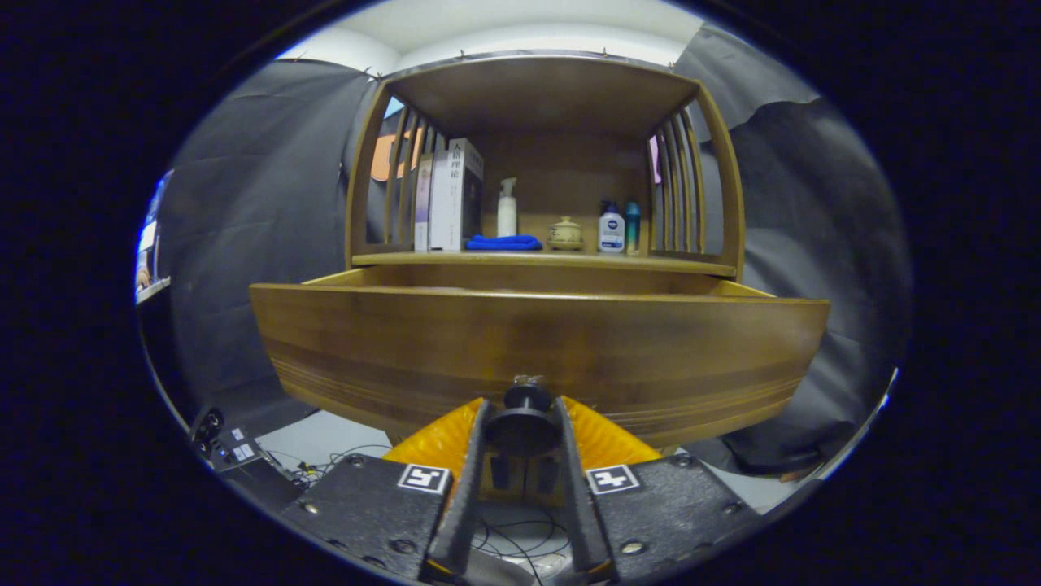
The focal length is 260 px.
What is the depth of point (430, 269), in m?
0.35
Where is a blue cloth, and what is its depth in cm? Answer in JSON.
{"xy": [507, 242], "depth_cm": 48.1}
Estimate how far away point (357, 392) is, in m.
0.15
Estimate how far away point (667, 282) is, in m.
0.32
